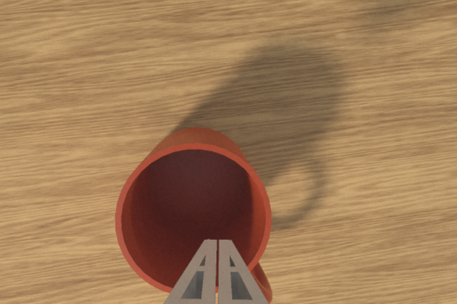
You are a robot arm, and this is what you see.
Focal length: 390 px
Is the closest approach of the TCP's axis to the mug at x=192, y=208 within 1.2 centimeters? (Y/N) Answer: N
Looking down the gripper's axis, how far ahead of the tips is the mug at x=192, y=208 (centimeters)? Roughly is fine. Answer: 14
